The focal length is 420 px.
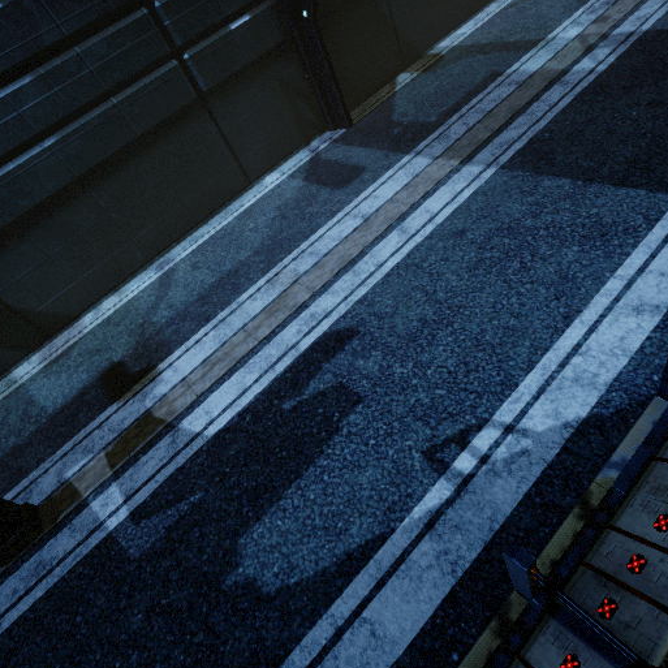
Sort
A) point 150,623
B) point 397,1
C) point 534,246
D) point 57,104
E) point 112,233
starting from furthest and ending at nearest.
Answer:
1. point 397,1
2. point 112,233
3. point 57,104
4. point 534,246
5. point 150,623

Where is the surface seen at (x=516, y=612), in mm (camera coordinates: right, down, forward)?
(1492, 2270, 3375)

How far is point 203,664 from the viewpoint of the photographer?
13.3ft

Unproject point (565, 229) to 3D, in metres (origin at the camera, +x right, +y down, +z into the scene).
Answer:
(3.32, -1.49, 5.86)

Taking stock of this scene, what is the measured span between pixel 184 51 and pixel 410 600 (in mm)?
10538

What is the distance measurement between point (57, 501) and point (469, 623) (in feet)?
19.1

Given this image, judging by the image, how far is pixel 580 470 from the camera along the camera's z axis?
3.88 meters

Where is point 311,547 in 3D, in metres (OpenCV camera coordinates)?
(-0.22, 2.23, 4.38)

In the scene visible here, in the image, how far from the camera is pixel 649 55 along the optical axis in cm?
792

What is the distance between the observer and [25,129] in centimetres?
772

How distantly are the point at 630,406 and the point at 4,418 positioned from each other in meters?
10.2

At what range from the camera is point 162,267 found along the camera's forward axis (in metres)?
9.82

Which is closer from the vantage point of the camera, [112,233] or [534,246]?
[534,246]

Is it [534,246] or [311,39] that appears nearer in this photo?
[534,246]

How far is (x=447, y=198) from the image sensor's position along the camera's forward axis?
7.40 meters

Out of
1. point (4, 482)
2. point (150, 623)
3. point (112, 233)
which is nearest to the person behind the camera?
point (150, 623)

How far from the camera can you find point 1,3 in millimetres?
6936

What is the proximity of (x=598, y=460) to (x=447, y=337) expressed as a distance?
2.18m

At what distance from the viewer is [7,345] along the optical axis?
360 inches

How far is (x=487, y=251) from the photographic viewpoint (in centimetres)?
616

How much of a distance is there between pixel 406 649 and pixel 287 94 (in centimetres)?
1135

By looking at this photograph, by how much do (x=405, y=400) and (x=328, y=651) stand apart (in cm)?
260
